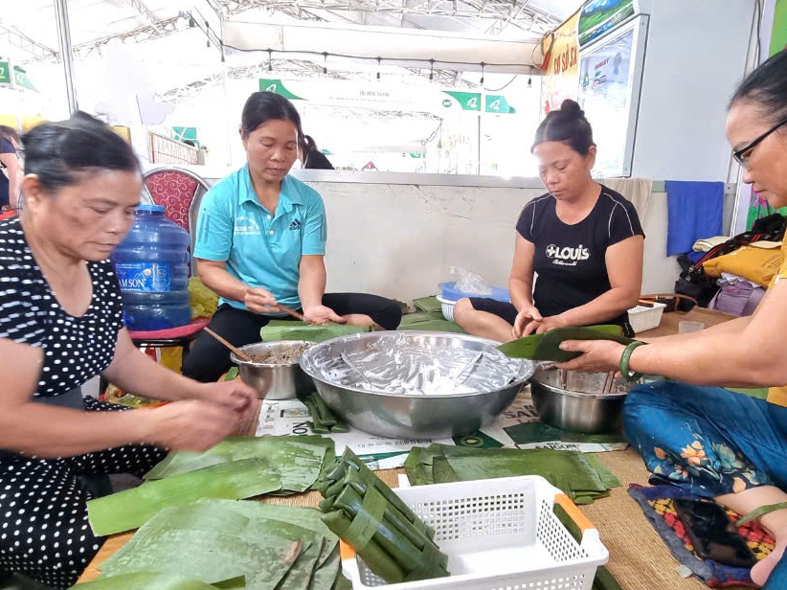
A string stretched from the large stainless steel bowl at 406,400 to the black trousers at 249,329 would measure 1.24 m.
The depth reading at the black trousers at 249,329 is 2.45 m.
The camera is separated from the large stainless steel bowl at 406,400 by 1.41 m.
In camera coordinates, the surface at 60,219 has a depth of 1.27 m.
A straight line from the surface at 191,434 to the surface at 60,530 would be 0.29 m long.
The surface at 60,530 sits 1.26 m from the camera.
